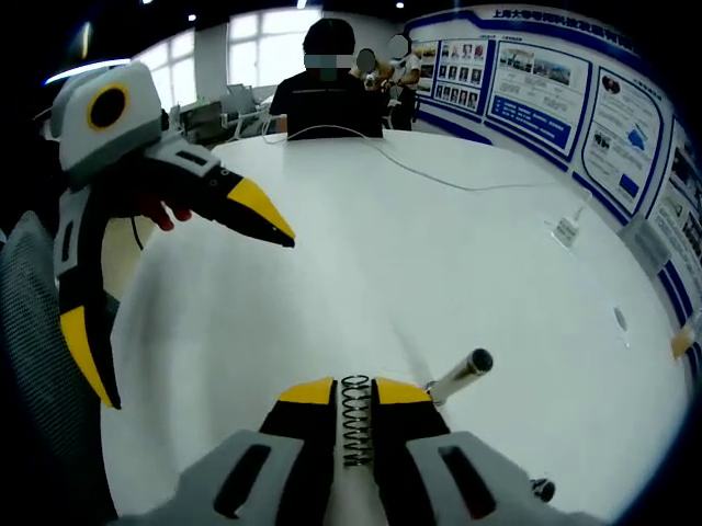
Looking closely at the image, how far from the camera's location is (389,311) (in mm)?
162

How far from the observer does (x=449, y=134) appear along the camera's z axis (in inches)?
106.97

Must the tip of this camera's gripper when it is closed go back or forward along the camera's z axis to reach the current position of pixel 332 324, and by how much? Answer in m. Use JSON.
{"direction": "forward", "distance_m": 0.026}

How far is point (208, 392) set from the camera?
0.354 ft

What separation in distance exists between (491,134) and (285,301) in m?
2.908

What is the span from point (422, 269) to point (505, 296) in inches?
3.28

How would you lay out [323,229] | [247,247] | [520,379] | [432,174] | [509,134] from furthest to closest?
[509,134] → [432,174] → [323,229] → [247,247] → [520,379]

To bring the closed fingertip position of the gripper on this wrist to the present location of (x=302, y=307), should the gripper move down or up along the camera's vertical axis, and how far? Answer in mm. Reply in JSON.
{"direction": "up", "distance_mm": 36}

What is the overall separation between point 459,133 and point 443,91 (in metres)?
0.746

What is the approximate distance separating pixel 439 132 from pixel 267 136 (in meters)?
3.378

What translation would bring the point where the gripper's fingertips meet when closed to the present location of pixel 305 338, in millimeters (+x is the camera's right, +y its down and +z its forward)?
(-36, -18, 18)

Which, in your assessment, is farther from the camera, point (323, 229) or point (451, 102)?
point (451, 102)

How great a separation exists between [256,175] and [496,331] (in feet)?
1.187

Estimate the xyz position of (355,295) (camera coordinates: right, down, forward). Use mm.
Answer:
(1, 18, 170)

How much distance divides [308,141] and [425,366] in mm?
478

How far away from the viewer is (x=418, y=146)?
1.539ft

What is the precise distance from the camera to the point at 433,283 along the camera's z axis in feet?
0.600

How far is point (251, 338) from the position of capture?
0.456 ft

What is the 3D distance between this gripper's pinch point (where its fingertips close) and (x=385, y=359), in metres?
0.020

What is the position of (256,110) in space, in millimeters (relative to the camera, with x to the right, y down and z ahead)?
(-1015, -1650, 1786)

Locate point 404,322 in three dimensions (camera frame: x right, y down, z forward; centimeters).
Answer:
(3.4, 3.7, 15.6)

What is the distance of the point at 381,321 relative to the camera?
156mm

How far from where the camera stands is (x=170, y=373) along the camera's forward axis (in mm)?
109

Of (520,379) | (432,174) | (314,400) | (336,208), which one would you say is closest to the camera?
(314,400)

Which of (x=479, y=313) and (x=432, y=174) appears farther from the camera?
(x=432, y=174)

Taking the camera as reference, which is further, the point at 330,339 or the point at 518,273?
the point at 518,273

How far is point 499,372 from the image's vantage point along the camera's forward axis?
12.9 centimetres
